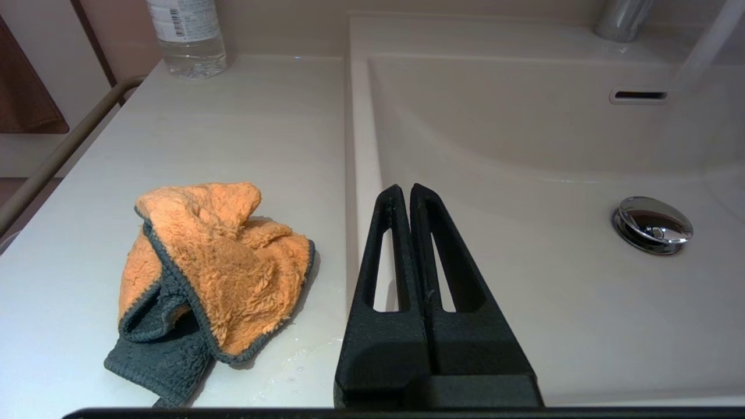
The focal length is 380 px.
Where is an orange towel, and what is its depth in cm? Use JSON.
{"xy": [215, 262], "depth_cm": 17.5}
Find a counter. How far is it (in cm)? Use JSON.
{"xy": [245, 116], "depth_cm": 38.0}
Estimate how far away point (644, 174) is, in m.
0.379
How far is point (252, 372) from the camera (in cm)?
19.3
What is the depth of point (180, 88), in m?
0.415
